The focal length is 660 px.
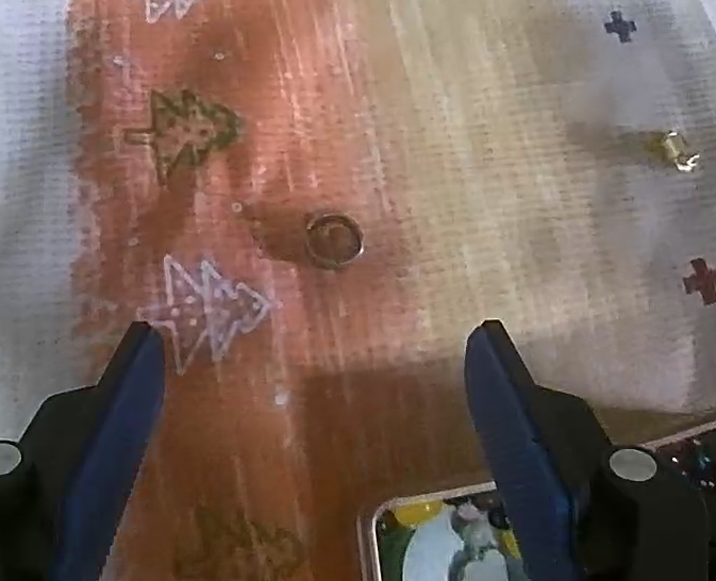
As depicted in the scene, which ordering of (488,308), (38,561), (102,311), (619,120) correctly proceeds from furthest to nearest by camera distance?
(619,120)
(488,308)
(102,311)
(38,561)

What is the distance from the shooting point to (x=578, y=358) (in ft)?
0.746

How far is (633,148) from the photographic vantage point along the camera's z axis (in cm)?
24.7

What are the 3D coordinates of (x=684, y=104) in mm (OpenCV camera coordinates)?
(145, -75, 253)

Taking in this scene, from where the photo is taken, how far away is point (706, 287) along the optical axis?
0.778 ft

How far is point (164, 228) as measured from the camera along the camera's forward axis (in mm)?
216

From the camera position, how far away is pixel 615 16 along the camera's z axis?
10.16 inches

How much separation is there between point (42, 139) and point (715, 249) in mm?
268

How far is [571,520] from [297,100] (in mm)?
193

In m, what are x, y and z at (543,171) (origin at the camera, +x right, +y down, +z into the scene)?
(0.071, -0.044, 0.241)

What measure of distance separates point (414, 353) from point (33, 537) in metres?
0.161

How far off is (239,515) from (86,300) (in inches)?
3.40

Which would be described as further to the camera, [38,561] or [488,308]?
[488,308]

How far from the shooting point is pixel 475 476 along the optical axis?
0.215m

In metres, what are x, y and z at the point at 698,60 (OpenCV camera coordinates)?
(0.159, -0.099, 0.258)

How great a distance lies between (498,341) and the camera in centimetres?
11.6

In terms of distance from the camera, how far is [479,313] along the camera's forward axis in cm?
22.6

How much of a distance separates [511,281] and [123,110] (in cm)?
15.5

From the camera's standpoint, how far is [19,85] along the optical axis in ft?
0.722

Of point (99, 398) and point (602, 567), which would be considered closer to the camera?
point (602, 567)

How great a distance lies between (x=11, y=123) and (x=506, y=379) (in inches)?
8.08

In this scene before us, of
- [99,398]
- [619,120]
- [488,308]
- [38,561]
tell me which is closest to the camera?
[38,561]
